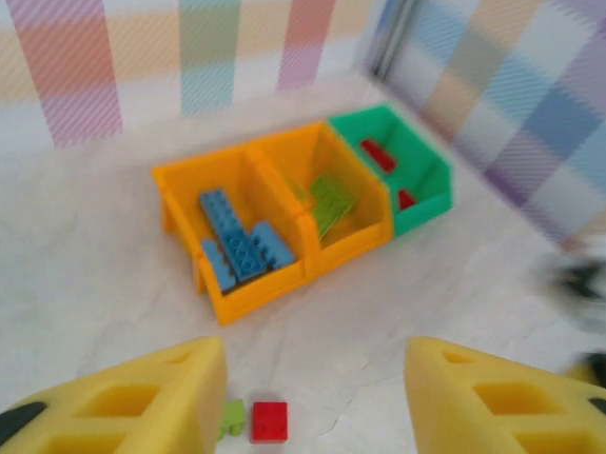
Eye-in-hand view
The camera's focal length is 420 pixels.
lateral correction for the containers seen at (257, 296) ... left
remaining stroke from fingertips to the containers seen at (257, 296) (mm) ... 274
